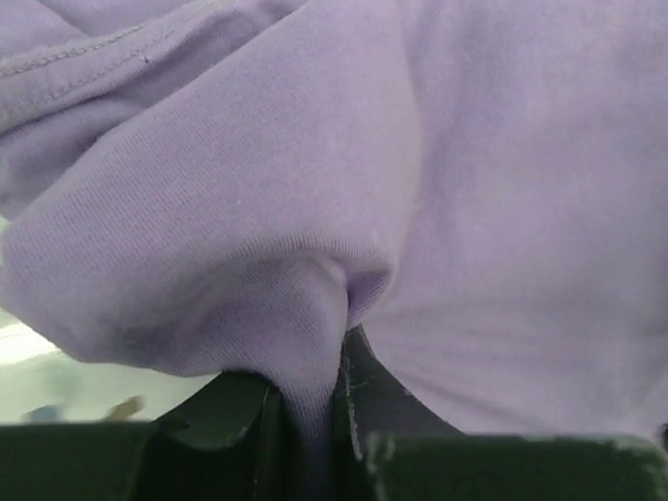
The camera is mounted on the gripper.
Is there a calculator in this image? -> no
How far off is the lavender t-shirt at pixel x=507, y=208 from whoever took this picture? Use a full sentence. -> The camera depth at the lavender t-shirt at pixel x=507, y=208 is 7.0 inches.
